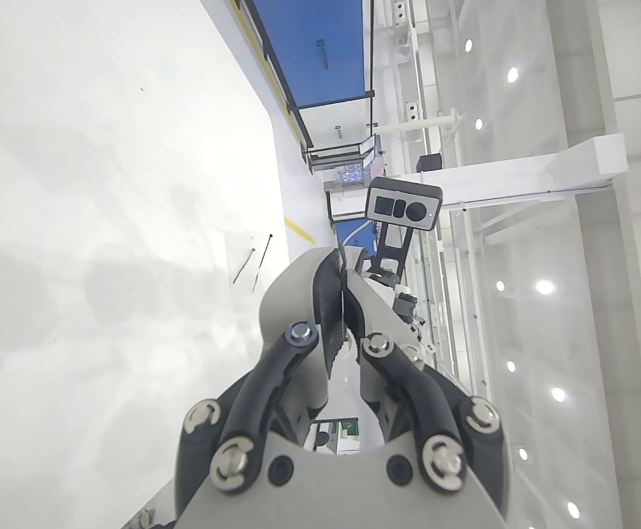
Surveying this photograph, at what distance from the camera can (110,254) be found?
0.761 ft

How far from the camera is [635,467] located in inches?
96.50

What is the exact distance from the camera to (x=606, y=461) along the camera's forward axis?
2.718 m

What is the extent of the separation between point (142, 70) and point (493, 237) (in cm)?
517.3

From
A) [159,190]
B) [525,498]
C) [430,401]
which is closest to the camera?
[430,401]

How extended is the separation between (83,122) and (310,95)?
9.286ft

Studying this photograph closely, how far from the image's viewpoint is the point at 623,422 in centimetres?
258.4

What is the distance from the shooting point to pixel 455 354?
5.039m

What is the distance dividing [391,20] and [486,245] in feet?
13.571

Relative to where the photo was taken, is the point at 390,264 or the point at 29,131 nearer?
the point at 29,131

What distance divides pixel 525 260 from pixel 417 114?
309.5cm

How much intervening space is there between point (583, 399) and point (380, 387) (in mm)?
4492

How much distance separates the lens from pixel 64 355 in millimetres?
188

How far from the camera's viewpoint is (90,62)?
0.231 m

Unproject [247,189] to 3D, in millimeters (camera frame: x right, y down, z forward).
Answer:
(-126, -129, 502)

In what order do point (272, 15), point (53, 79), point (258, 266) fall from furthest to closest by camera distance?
1. point (272, 15)
2. point (258, 266)
3. point (53, 79)

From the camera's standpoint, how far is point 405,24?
4725mm

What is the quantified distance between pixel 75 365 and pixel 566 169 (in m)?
4.092

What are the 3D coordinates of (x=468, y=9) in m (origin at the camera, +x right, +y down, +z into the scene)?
(2.293, -3.945, 4.228)

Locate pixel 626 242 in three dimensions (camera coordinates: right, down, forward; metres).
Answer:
(2.950, -0.222, 2.471)

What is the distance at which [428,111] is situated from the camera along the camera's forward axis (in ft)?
16.610

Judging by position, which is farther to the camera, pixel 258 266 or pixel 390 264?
pixel 258 266

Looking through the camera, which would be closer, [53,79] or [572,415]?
[53,79]
